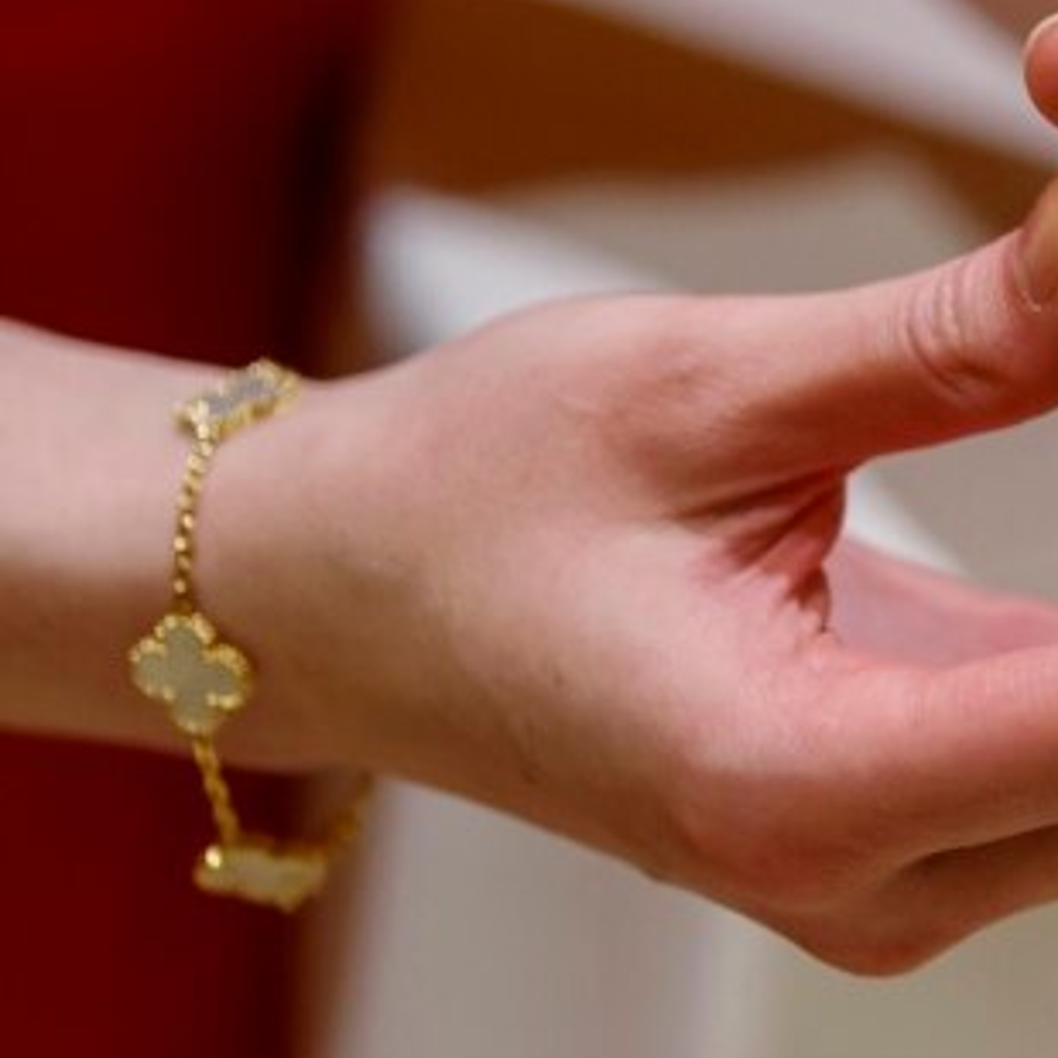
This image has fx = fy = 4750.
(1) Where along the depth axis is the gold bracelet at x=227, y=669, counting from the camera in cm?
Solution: 56.6 cm
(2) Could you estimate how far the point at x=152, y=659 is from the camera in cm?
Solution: 56.6 cm
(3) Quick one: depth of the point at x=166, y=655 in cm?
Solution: 56.5 cm
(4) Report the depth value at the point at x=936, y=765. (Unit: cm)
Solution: 49.5 cm
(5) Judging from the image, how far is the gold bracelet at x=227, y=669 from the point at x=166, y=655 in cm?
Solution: 0.7 cm
